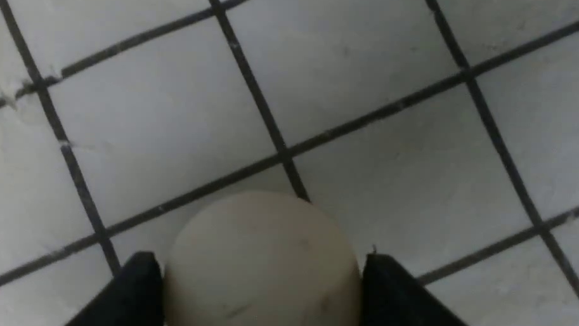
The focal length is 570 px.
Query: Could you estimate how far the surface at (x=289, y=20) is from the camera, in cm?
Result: About 14.3 centimetres
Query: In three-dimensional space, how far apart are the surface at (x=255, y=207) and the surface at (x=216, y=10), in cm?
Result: About 5.7 centimetres
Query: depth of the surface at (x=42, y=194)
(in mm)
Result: About 137 millimetres
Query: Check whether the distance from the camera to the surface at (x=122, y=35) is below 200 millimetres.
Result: Yep
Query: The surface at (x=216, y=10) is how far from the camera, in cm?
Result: About 14.2 centimetres
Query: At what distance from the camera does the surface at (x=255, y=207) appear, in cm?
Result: About 11.1 centimetres
